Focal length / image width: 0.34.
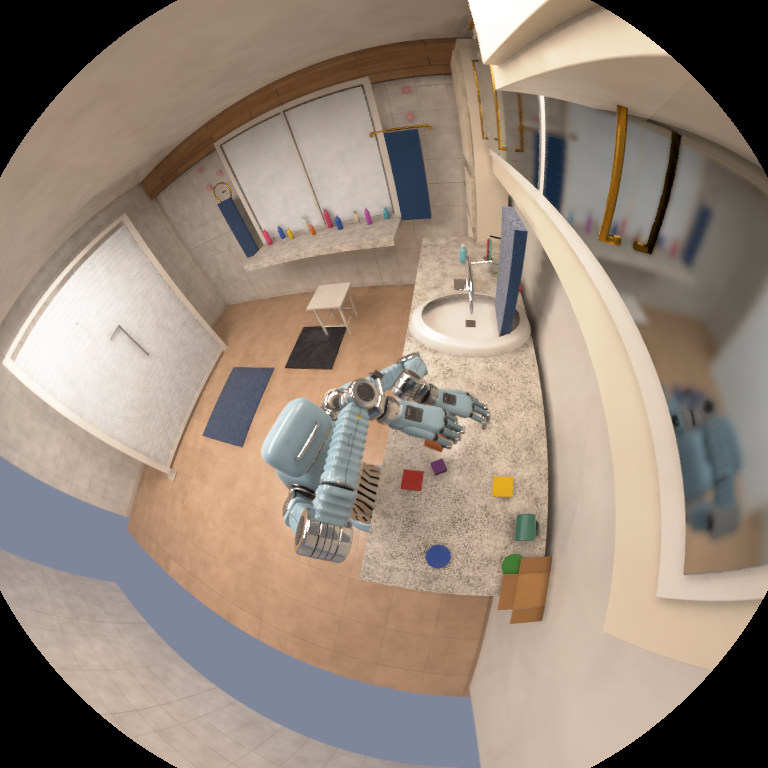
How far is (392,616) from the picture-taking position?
130.0cm

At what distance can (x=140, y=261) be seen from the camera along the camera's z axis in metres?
1.719

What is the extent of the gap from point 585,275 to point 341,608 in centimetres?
220.0

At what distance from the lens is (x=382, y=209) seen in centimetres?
219.7

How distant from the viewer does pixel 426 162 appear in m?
1.765

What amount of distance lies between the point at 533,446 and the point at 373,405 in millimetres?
762

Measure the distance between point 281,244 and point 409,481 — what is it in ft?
8.998

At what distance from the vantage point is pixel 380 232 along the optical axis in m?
2.082

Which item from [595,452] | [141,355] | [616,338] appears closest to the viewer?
[616,338]

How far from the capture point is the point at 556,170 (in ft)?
1.264

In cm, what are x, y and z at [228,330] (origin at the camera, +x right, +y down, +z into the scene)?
(-236.3, -81.3, 346.0)

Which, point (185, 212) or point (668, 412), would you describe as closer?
point (668, 412)

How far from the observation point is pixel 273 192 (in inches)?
82.47

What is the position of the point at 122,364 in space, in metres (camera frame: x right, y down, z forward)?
(-2.645, -0.197, 1.713)

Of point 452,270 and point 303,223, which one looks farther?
point 303,223

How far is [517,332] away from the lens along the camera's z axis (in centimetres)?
115.6

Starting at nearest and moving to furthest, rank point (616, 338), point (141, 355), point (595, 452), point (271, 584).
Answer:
1. point (616, 338)
2. point (595, 452)
3. point (271, 584)
4. point (141, 355)

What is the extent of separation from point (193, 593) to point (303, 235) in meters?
3.907

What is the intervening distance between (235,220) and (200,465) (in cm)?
280.5

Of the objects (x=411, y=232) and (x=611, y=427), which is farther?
(x=411, y=232)

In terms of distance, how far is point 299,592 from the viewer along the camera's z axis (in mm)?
1478

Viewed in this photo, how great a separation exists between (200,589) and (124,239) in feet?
11.665

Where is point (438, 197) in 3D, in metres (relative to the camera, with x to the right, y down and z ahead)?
(0.526, -1.799, 2.057)
